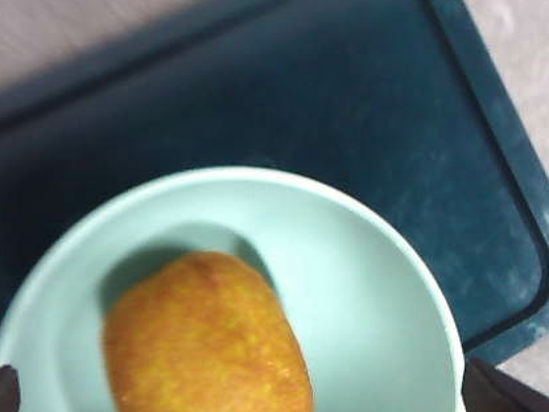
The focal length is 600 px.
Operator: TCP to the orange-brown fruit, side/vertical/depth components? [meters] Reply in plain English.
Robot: Using the gripper's own axes, the move from the fingertips to the orange-brown fruit is 0.010 metres left, 0.027 metres down and 0.035 metres forward.
